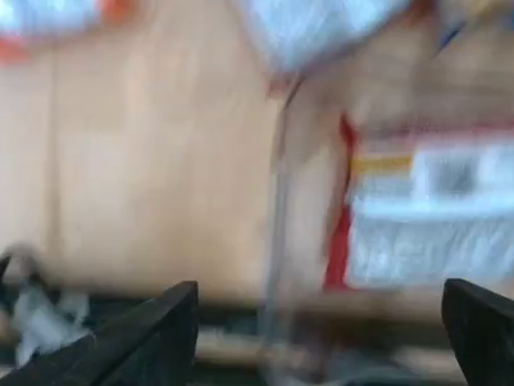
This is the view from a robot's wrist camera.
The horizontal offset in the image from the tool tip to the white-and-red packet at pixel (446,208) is 8.3 centimetres to the right.
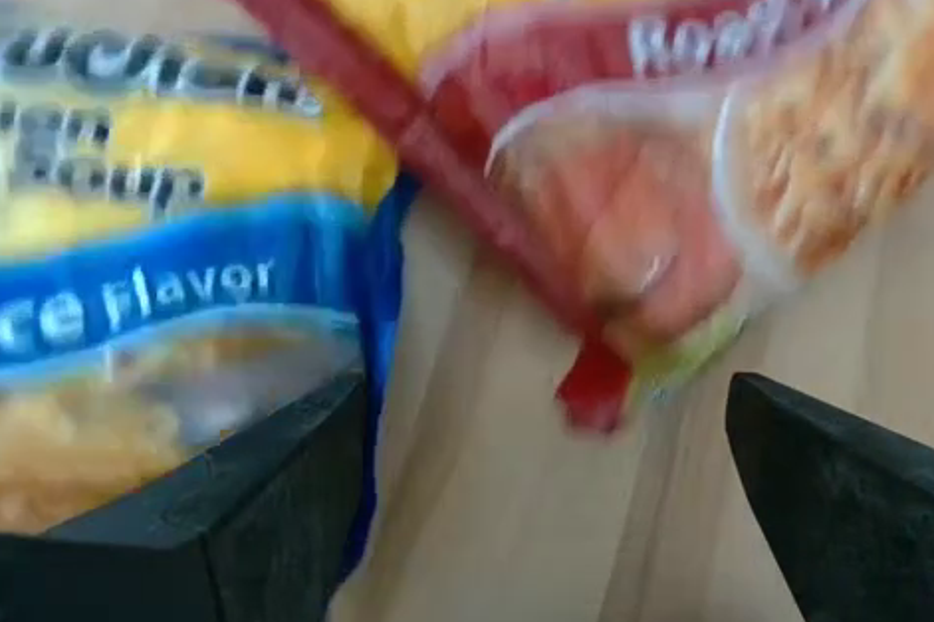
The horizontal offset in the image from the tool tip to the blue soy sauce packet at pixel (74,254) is 7.3 centimetres to the left.
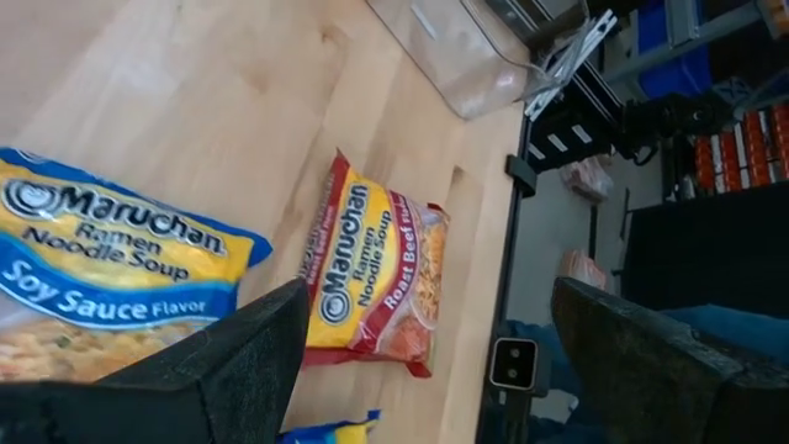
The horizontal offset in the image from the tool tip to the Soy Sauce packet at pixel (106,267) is 14.8 centimetres to the left.
